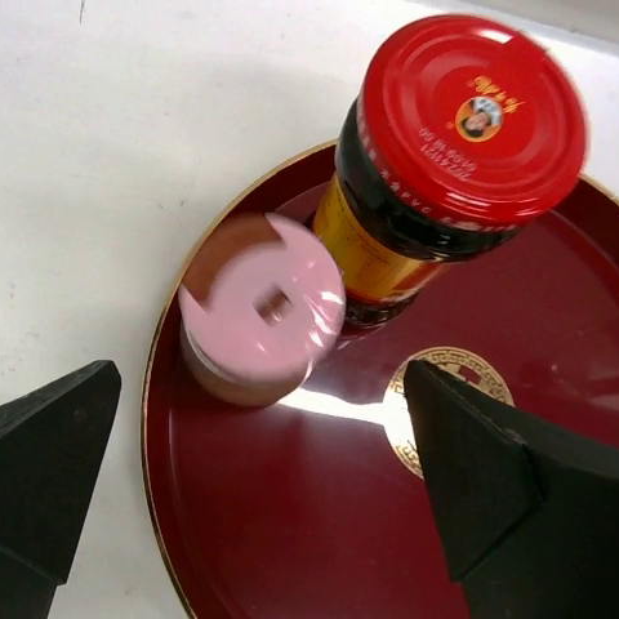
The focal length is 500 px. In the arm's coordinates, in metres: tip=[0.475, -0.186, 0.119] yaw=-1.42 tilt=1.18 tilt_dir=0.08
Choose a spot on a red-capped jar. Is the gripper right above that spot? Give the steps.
Red-capped jar: pixel (459, 129)
Where the gripper would land: (259, 372)
Offset right in the image ≈ 0.047 m
Offset up in the image ≈ 0.060 m
Image right, in the arm's axes = (cos(yaw), sin(yaw)) = (cos(-1.42), sin(-1.42)) = (0.150, -0.989)
Image up, in the arm's axes = (-sin(yaw), cos(yaw)) = (0.989, 0.150)
Move = offset right * image right + offset up * image up = 0.047 * (0.150, -0.989) + 0.060 * (0.989, 0.150) = (0.066, -0.037) m
Goal = tip + move = (0.475, -0.186) + (0.066, -0.037) = (0.541, -0.223) m
Distance to move = sqrt(0.066^2 + (-0.037)^2) = 0.076 m
Lined up (within 0.02 m)? 0.076 >= 0.02, so no
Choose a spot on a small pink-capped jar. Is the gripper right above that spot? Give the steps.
Small pink-capped jar: pixel (263, 307)
Where the gripper would land: (259, 372)
Offset right in the image ≈ -0.001 m
Offset up in the image ≈ 0.016 m
Image right, in the arm's axes = (cos(yaw), sin(yaw)) = (cos(-1.42), sin(-1.42)) = (0.150, -0.989)
Image up, in the arm's axes = (-sin(yaw), cos(yaw)) = (0.989, 0.150)
Move = offset right * image right + offset up * image up = -0.001 * (0.150, -0.989) + 0.016 * (0.989, 0.150) = (0.016, 0.003) m
Goal = tip + move = (0.475, -0.186) + (0.016, 0.003) = (0.491, -0.183) m
Distance to move = sqrt(0.016^2 + 0.003^2) = 0.016 m
Lined up (within 0.02 m)? 0.016 < 0.02, so yes
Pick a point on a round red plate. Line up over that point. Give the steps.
Round red plate: pixel (298, 516)
Where the gripper would land: (259, 372)
Offset right in the image ≈ 0.033 m
Offset up in the image ≈ -0.050 m
Image right, in the arm's axes = (cos(yaw), sin(yaw)) = (cos(-1.42), sin(-1.42)) = (0.150, -0.989)
Image up, in the arm's axes = (-sin(yaw), cos(yaw)) = (0.989, 0.150)
Move = offset right * image right + offset up * image up = 0.033 * (0.150, -0.989) + (-0.050) * (0.989, 0.150) = (-0.044, -0.040) m
Goal = tip + move = (0.475, -0.186) + (-0.044, -0.040) = (0.431, -0.226) m
Distance to move = sqrt((-0.044)^2 + (-0.040)^2) = 0.059 m
Lined up already (within 0.02 m)? 0.059 >= 0.02, so no
